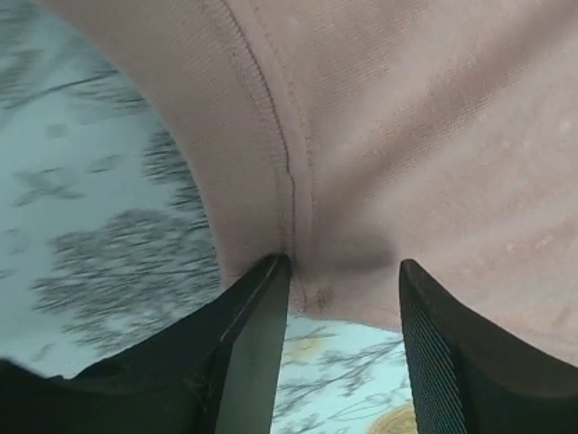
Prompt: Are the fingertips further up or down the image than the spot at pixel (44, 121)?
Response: down

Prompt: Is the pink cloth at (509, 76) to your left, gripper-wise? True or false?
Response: false

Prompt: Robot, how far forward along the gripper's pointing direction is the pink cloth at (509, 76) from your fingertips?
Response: approximately 2.9 cm

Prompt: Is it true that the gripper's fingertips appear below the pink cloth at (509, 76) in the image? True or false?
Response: true

